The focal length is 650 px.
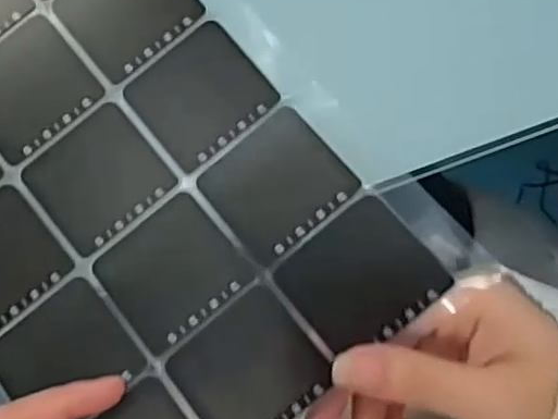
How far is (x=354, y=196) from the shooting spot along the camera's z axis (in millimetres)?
282

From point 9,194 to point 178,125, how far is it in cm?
8.3

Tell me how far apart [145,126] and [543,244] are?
336 mm

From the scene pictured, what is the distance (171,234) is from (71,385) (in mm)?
75

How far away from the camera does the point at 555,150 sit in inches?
34.25

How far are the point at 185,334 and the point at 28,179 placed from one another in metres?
0.10

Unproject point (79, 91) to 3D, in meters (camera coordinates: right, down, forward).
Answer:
(-0.091, -0.054, 0.285)

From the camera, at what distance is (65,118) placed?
0.28 meters

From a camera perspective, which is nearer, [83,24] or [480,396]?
[480,396]

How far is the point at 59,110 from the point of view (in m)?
0.28

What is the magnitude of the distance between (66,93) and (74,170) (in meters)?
0.04

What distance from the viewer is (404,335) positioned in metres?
0.27

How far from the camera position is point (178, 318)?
10.98 inches

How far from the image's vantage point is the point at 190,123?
0.29 meters

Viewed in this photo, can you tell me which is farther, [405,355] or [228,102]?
[228,102]

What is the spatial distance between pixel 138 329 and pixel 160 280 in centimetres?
2.3

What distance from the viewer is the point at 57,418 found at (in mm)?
253

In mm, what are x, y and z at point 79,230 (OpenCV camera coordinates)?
(-89, 9, 282)

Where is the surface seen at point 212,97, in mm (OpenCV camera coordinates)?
(-31, -51, 291)

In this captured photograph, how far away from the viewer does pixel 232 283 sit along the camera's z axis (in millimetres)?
281
